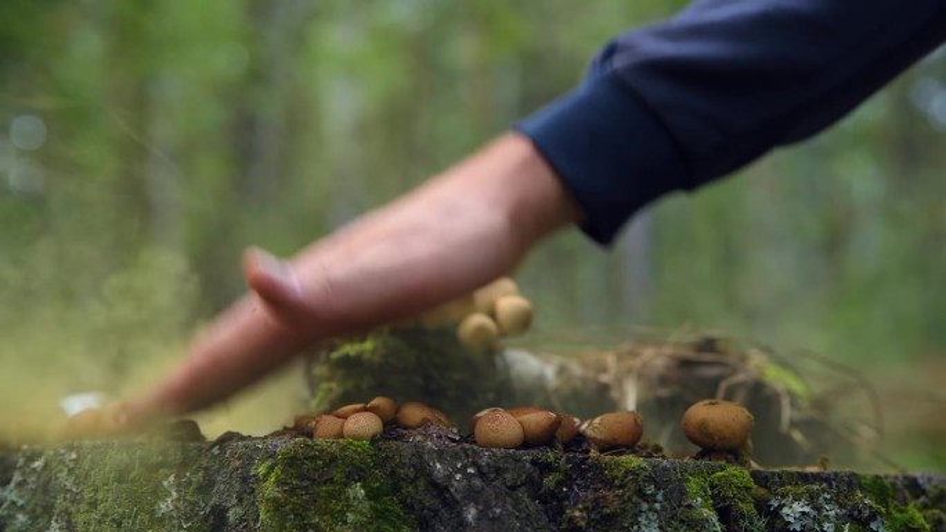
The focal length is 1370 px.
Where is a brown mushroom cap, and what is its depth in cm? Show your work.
Position in the image: (717, 424)
Endpoints: (681, 423), (751, 427)
Span in the image = sqrt((751 - 681)^2 + (427 - 423)^2) = 70 px
Physical span: about 3.0 cm
Depth = focal length * physical span / span in the image = 1370 * 3.0 / 70 = 58.7 cm
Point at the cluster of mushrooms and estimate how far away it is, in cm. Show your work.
Position in the image: (534, 426)
Endpoints: (298, 422), (750, 430)
Span in the image = sqrt((750 - 298)^2 + (430 - 422)^2) = 452 px
Physical span: about 19.0 cm
Depth = focal length * physical span / span in the image = 1370 * 19.0 / 452 = 57.6 cm
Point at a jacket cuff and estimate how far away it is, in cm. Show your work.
Position in the image: (606, 152)
Endpoints: (562, 97), (647, 202)
Span in the image = sqrt((647 - 562)^2 + (202 - 97)^2) = 135 px
Physical span: about 6.6 cm
Depth = focal length * physical span / span in the image = 1370 * 6.6 / 135 = 67.0 cm
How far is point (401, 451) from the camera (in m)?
0.547
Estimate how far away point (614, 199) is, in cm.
66.3
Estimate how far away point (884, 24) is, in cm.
64.2
